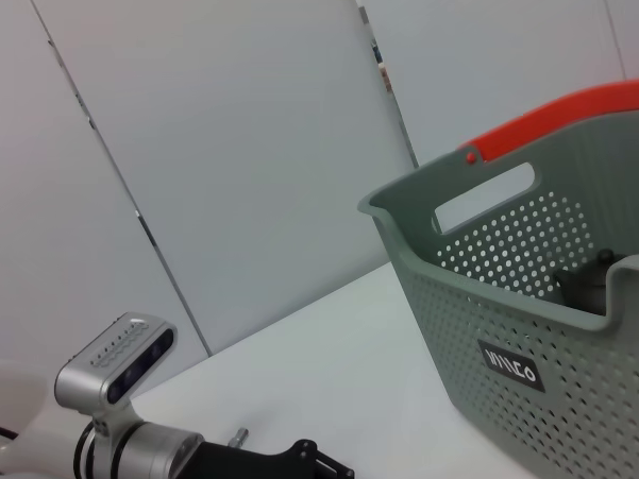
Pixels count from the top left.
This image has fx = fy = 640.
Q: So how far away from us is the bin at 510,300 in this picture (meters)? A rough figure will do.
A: 0.34 m
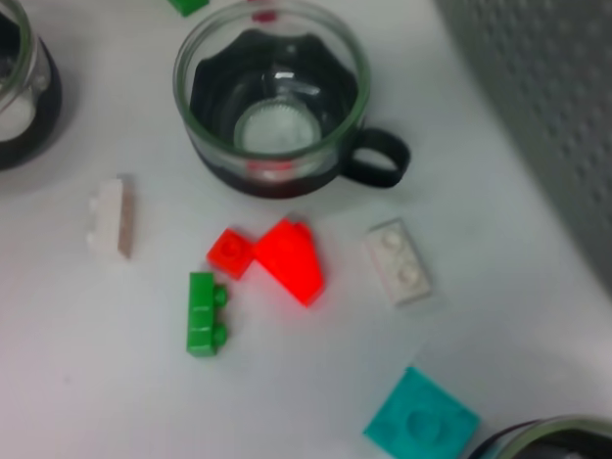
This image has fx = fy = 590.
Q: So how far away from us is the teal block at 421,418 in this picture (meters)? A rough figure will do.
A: 0.23 m
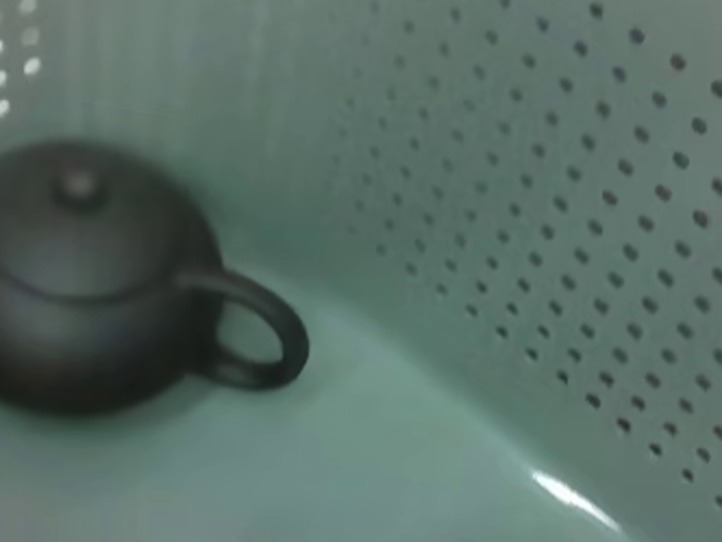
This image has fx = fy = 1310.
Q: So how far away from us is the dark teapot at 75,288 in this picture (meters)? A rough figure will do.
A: 0.32 m
